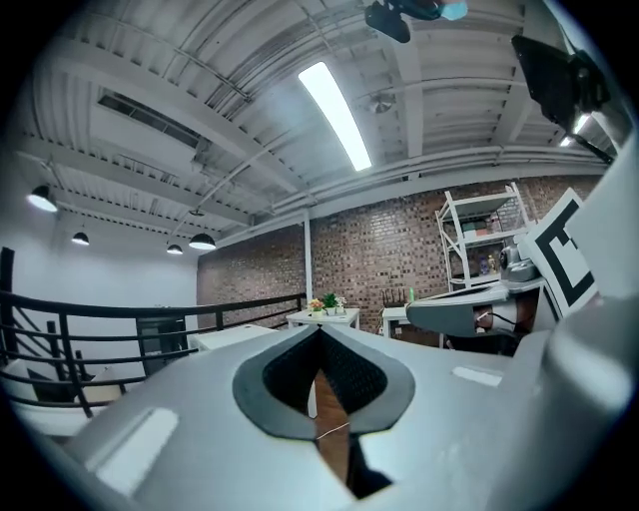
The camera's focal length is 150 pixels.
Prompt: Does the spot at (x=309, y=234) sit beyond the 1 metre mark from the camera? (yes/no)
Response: yes

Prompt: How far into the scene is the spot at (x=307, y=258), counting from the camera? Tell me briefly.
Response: That's 2.60 metres.

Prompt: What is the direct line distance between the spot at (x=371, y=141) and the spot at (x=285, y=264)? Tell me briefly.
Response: That's roughly 2.61 metres.

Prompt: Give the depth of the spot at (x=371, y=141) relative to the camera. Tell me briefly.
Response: The spot at (x=371, y=141) sits about 1.73 metres away.

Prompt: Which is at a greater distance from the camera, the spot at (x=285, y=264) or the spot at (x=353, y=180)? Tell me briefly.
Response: That's the spot at (x=285, y=264).

